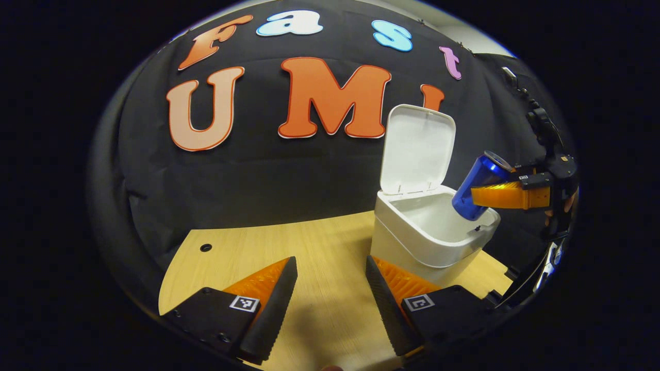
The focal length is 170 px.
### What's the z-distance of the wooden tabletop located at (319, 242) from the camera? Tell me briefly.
The distance from the camera to the wooden tabletop located at (319, 242) is 51 cm.

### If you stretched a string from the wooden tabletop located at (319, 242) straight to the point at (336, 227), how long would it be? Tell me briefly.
Going straight from the wooden tabletop located at (319, 242) to the point at (336, 227) covers 10 cm.

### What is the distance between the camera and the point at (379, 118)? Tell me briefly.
In camera coordinates, the point at (379, 118) has a depth of 49 cm.

